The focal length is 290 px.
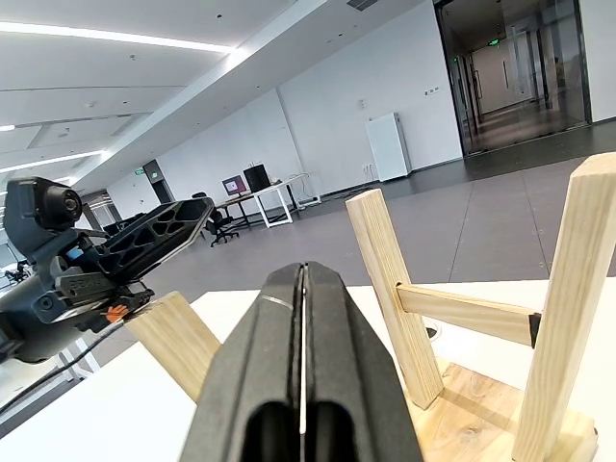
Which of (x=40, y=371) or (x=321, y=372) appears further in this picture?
(x=40, y=371)

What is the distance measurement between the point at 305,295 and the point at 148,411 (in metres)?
0.481

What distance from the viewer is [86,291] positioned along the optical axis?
16.5cm

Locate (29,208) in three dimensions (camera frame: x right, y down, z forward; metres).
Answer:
(-0.169, -0.025, 0.178)

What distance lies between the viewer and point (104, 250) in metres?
0.188

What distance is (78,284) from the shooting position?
0.161 metres

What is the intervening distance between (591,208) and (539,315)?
0.066 metres

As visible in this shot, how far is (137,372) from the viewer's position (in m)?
0.556

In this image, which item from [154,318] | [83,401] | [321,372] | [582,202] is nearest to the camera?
[321,372]

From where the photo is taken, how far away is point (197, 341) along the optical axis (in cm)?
18.9

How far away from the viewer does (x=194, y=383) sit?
0.187 meters

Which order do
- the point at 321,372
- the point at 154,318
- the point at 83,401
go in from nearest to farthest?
the point at 321,372, the point at 154,318, the point at 83,401

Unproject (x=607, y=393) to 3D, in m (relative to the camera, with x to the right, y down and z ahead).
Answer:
(0.241, 0.115, 0.228)

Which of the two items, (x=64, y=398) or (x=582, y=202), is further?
(x=64, y=398)

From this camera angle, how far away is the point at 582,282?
11.5cm

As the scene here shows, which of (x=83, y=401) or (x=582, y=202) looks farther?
(x=83, y=401)

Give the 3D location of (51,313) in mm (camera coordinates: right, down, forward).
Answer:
(-140, 35, 160)

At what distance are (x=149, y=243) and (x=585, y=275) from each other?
225 mm

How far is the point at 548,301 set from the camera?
128mm

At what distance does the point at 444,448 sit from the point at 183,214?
0.243 meters

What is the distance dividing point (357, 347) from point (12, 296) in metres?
0.226

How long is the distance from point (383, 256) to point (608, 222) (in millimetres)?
125

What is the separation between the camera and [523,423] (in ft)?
0.517
